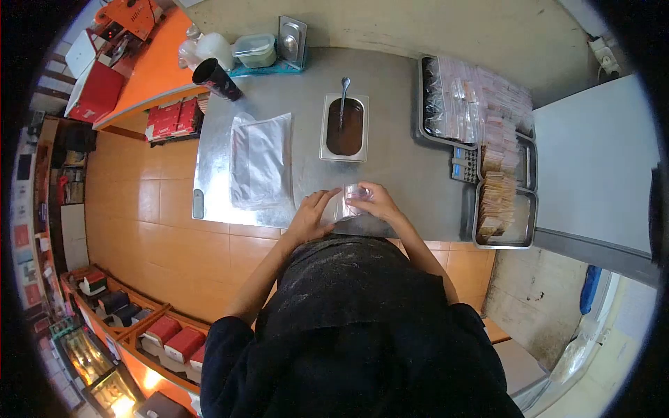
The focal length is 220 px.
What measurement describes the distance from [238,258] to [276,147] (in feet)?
3.735

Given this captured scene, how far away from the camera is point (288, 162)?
57.5 centimetres

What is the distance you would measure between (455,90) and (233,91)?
668 millimetres

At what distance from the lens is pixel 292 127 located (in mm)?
570

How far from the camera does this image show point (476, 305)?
4.813ft

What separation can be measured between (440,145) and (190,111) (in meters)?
1.489

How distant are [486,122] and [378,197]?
43.3 centimetres

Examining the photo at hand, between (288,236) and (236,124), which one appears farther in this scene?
(236,124)

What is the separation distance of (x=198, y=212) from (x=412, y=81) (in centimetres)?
81.6

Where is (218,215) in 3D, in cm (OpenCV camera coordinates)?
(-37.4, -0.2, 59.3)

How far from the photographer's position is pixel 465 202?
61.0 centimetres

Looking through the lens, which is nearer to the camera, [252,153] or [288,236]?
[288,236]

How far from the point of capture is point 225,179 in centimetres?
57.4

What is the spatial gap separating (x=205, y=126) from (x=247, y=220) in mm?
353

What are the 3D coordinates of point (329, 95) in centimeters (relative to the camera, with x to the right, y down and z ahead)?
(-2.4, -30.4, 47.9)

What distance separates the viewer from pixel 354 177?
601 millimetres

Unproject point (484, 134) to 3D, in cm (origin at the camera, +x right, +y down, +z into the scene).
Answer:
(44.0, -24.6, 50.1)

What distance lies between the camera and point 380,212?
0.498 m

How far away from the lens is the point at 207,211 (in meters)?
0.595

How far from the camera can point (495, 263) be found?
1.353 metres

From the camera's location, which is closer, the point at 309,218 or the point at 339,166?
the point at 309,218
